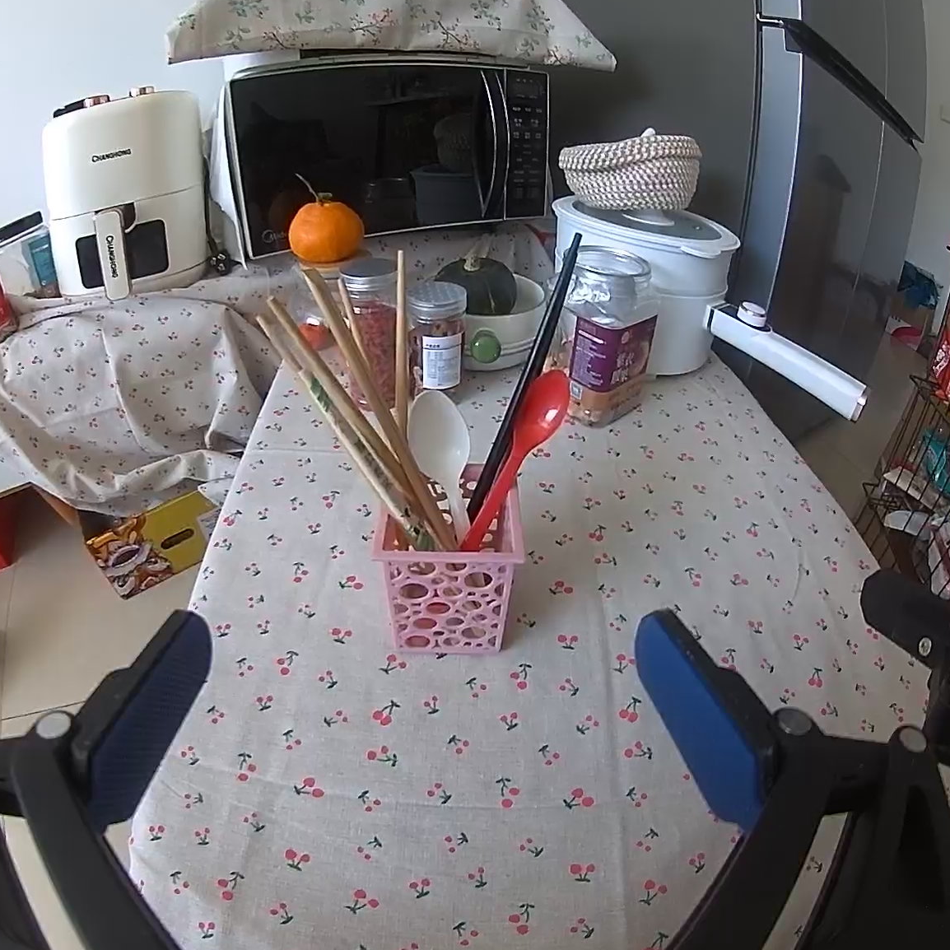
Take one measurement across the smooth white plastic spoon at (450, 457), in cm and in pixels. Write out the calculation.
Real span ≈ 3.1 cm
Edges: (422, 472), (470, 448)
Span in pixels = sqrt((470 - 422)^2 + (472 - 448)^2) = 54 px
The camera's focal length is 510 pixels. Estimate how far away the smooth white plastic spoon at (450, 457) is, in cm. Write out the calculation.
Depth = focal length * real span / span in pixels = 510 * 3.1 / 54 = 29.3 cm
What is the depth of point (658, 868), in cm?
18.6
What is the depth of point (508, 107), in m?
0.562
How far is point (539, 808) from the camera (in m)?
0.227
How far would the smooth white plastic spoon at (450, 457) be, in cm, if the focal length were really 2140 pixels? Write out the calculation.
Depth = focal length * real span / span in pixels = 2140 * 3.1 / 54 = 122.9 cm
